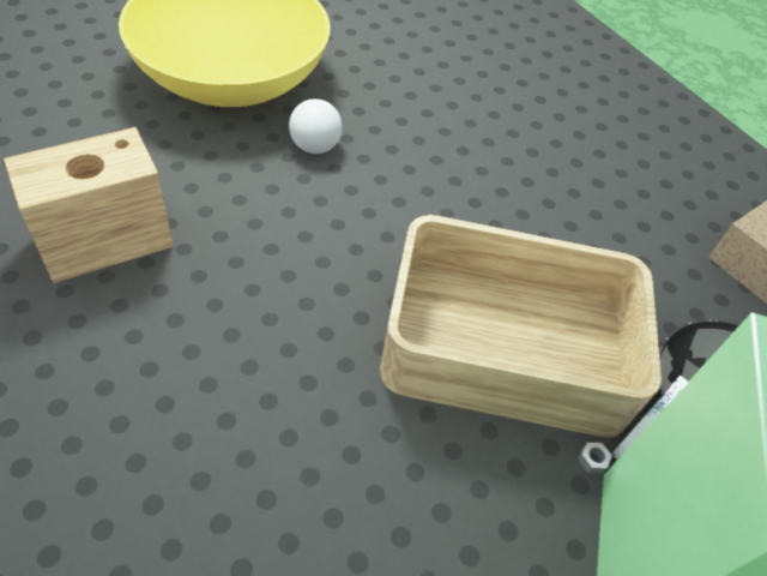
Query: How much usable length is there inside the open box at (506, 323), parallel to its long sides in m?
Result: 0.15
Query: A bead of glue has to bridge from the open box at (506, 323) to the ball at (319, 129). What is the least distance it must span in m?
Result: 0.12
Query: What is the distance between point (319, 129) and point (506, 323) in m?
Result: 0.21
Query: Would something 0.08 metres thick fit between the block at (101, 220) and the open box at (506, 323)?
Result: yes
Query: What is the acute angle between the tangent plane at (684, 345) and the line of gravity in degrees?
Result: 34
